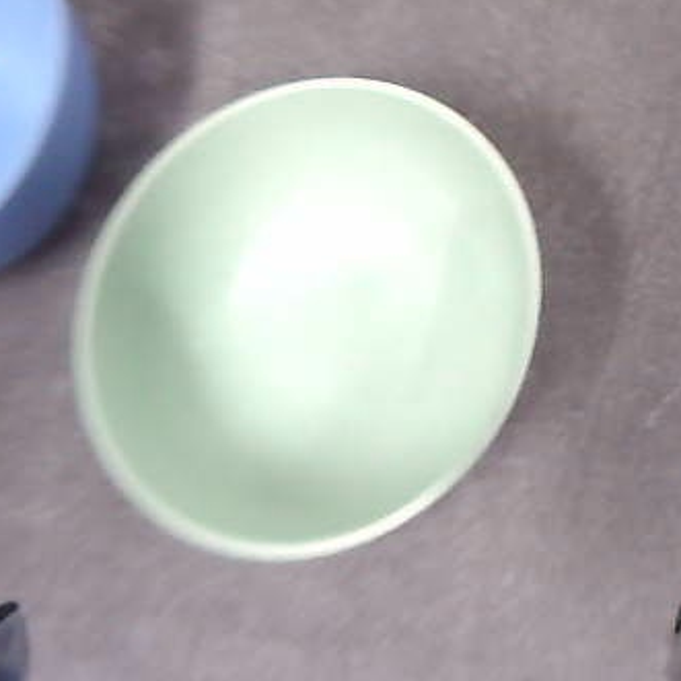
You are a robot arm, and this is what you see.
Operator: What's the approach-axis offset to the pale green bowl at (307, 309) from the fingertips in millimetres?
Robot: 187 mm
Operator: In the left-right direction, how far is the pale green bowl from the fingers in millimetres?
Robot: left: 15 mm
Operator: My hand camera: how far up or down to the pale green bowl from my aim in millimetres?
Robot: up: 5 mm
